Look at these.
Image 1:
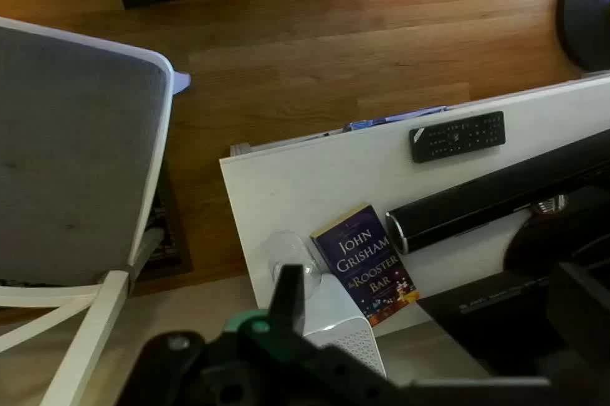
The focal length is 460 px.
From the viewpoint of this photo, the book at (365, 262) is 742 mm away.
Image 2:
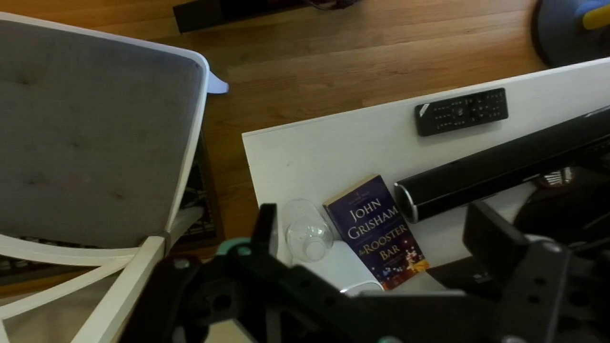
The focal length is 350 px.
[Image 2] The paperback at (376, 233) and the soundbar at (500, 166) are 227 mm apart.
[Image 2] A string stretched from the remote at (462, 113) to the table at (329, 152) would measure 236 mm.
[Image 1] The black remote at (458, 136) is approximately 56 mm in width.
